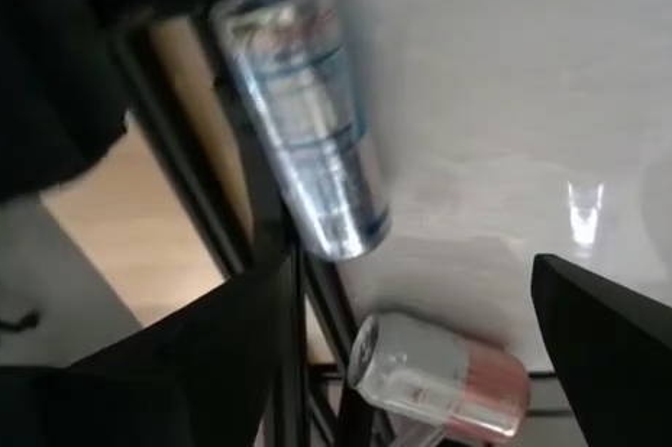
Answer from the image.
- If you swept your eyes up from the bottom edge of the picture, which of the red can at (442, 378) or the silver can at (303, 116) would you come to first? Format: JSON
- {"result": "the red can"}
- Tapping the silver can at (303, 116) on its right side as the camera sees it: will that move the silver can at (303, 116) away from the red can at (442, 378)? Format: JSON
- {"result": "yes"}
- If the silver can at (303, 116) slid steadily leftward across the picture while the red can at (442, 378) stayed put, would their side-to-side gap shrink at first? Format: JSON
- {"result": "no"}
